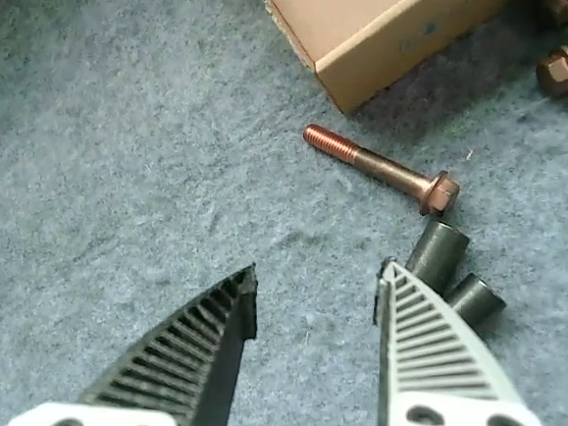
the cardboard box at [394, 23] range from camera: 0.164 m
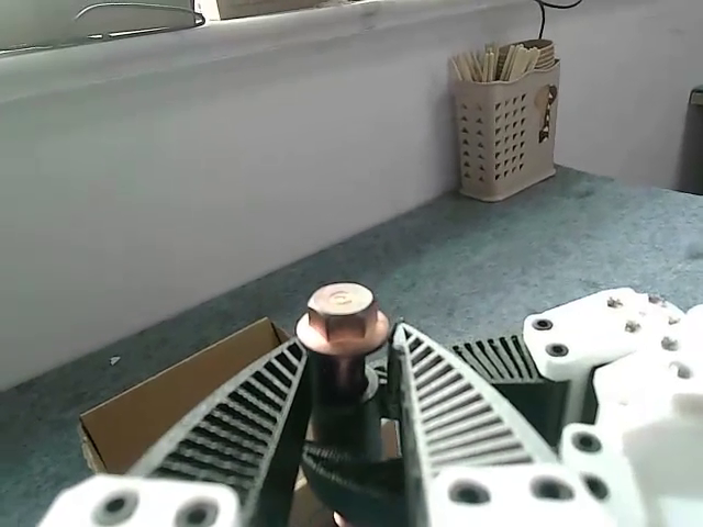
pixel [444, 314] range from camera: 0.470 m
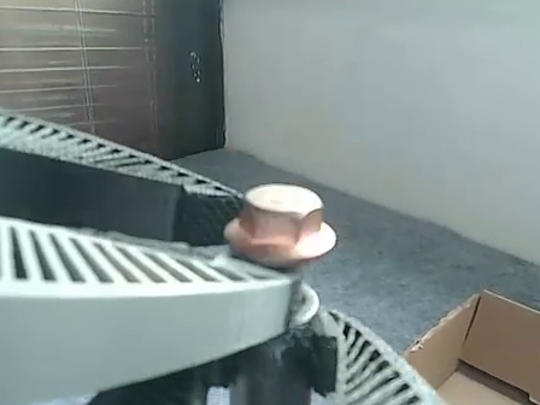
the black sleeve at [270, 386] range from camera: 0.111 m
